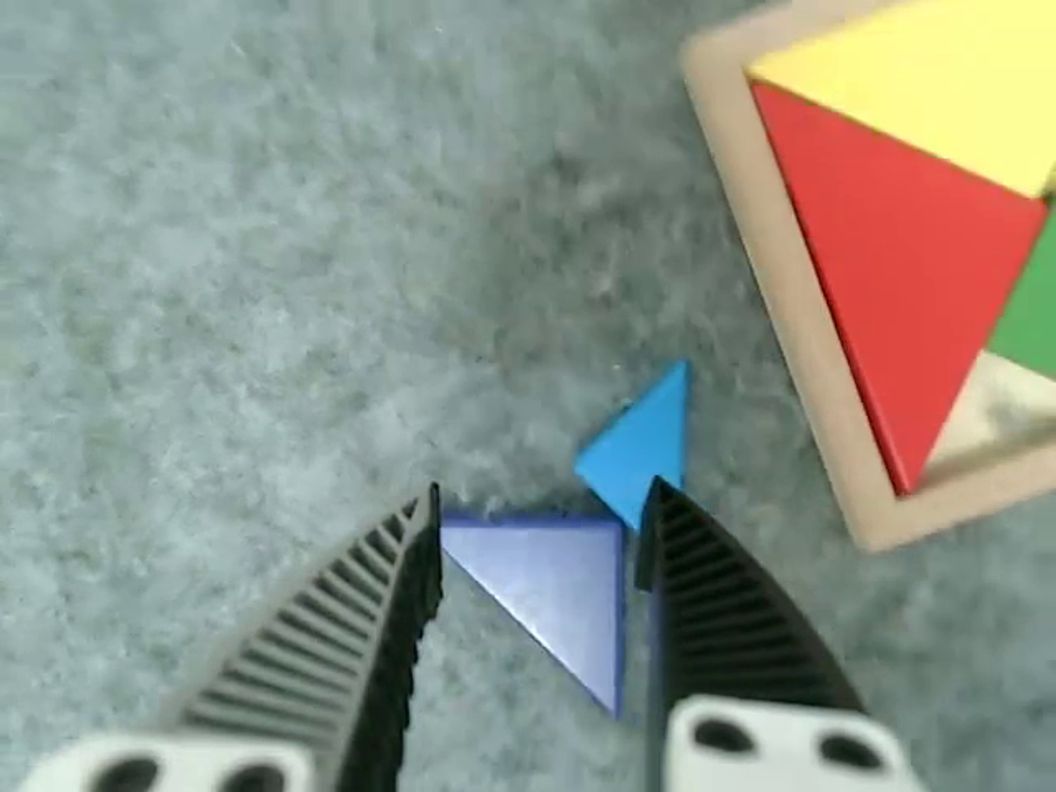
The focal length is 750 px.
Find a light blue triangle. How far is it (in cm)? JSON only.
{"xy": [644, 444], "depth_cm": 15.7}
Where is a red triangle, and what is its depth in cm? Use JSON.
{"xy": [918, 243], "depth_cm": 14.9}
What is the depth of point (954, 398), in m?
0.15
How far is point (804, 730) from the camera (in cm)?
7.3
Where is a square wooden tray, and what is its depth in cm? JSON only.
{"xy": [974, 485], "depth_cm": 15.3}
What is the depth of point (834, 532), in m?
0.17
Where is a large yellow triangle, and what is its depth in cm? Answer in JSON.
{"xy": [944, 75], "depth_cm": 14.3}
